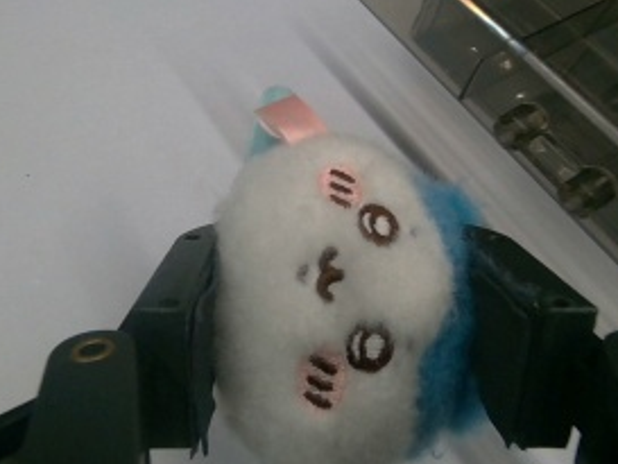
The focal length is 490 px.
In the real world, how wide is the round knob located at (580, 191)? About 0.6 in.
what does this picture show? a close-up of a robot gripper with its dark jaws on either side of a fuzzy stuffed toy, over a whitish surface.
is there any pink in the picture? yes, there is
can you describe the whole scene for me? a fluffy white and blue plush toy with an embroidered face sits sideways between two black gripper jaws. the surface behind it is plain and pale. in the top right corner there's part of a clear, shiny object with round fittings on it.
